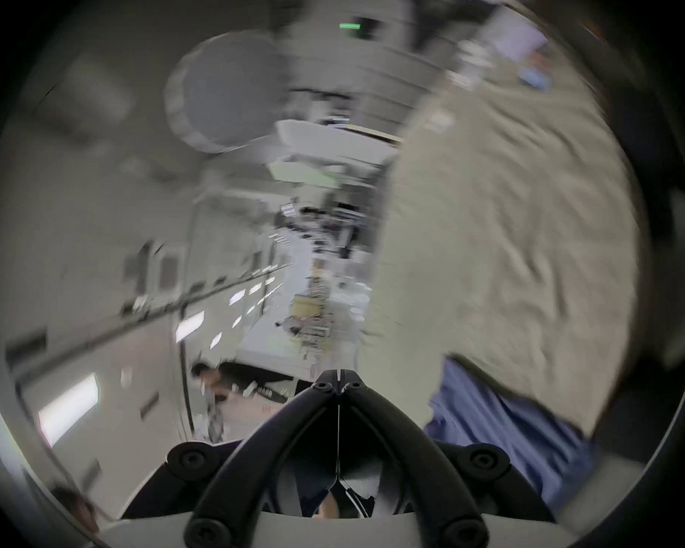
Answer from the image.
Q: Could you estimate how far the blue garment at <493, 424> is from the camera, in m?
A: 0.24
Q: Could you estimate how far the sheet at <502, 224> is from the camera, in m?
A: 0.32
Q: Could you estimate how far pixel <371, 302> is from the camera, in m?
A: 1.08
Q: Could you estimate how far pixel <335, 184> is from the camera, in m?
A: 5.32
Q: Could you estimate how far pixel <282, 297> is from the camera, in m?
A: 7.40
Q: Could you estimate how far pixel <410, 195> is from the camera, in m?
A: 0.73
